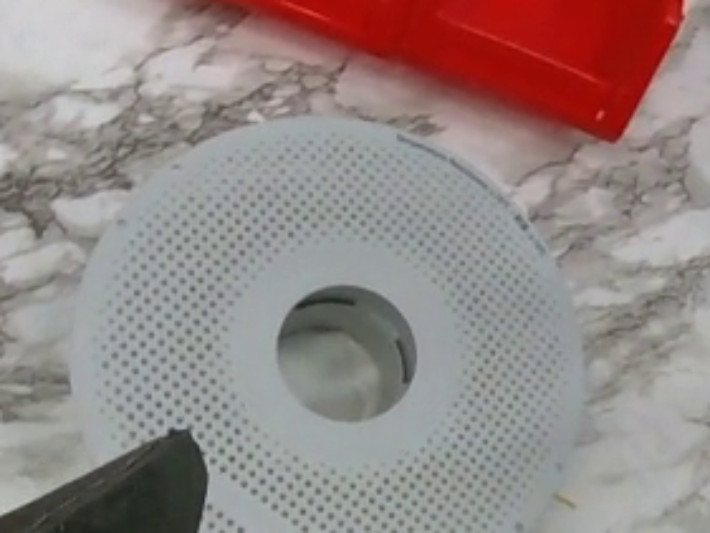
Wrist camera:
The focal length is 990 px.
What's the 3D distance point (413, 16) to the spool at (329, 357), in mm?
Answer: 162 mm
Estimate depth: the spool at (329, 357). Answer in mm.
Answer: 458 mm
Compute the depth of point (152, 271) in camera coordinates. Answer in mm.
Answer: 386 mm
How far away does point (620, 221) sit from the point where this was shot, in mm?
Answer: 513 mm
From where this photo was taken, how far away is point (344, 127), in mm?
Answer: 423 mm
